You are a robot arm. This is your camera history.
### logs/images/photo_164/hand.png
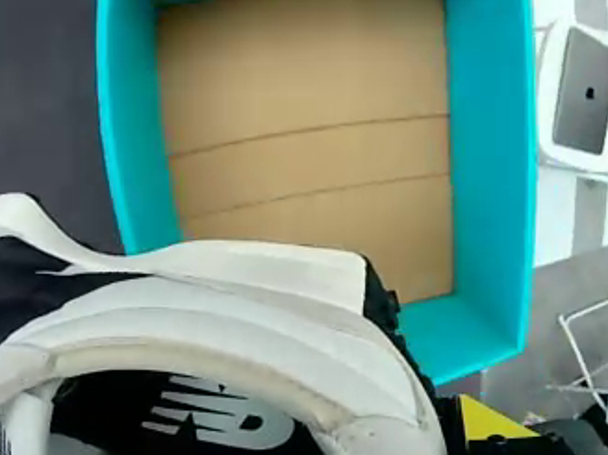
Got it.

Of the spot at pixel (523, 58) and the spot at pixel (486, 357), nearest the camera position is the spot at pixel (523, 58).
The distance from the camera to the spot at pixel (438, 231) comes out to 41.1 cm.
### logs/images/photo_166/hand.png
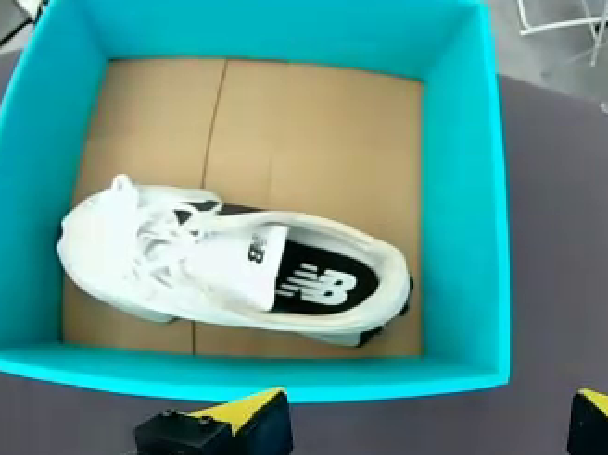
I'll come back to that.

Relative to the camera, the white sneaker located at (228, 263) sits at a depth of 24.7 cm.
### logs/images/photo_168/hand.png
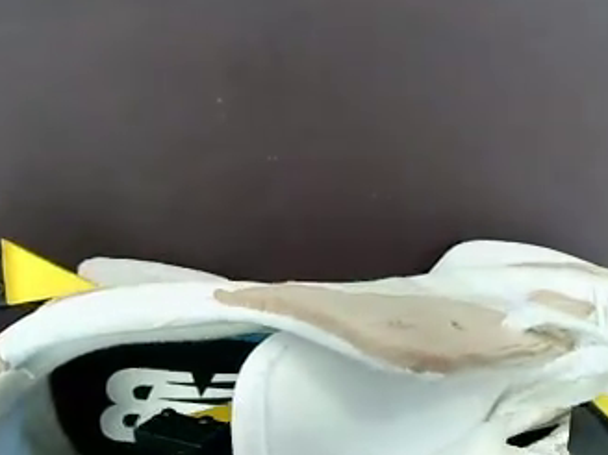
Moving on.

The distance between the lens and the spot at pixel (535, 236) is 18.2 cm.
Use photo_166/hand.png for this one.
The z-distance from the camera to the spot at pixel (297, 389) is 19.9 cm.
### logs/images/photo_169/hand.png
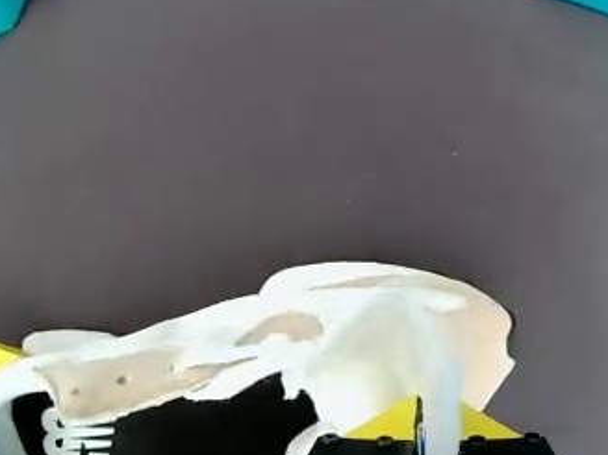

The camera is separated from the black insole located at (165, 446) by 17.3 cm.
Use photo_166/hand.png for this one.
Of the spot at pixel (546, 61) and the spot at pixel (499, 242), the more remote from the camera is the spot at pixel (546, 61).
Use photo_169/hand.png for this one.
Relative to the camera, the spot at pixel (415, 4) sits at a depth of 22.8 cm.
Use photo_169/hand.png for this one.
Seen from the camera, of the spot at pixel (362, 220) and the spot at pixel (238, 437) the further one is the spot at pixel (362, 220).
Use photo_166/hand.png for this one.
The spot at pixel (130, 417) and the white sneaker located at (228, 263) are 20.3 cm apart.
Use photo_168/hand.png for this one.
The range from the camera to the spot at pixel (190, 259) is 16.3 cm.
